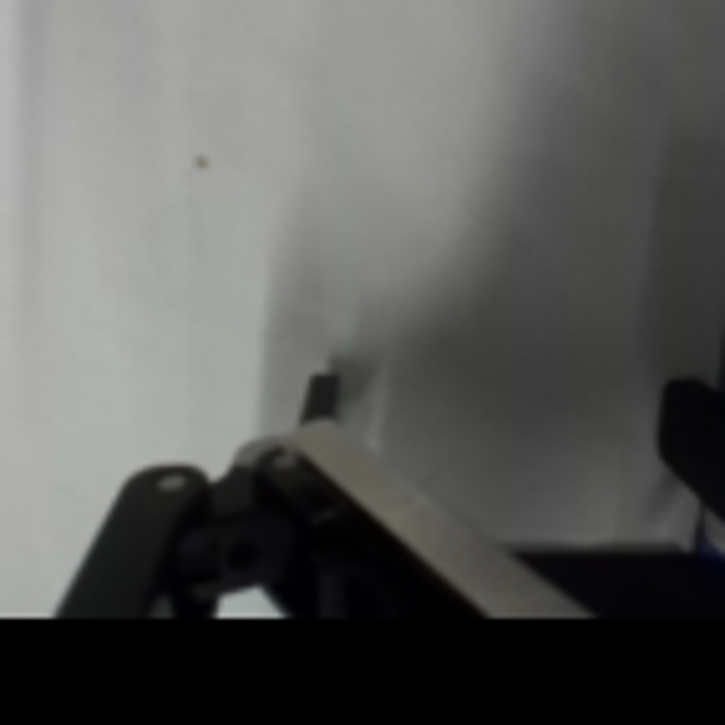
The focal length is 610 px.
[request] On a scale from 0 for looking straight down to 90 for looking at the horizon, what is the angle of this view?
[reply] 22°
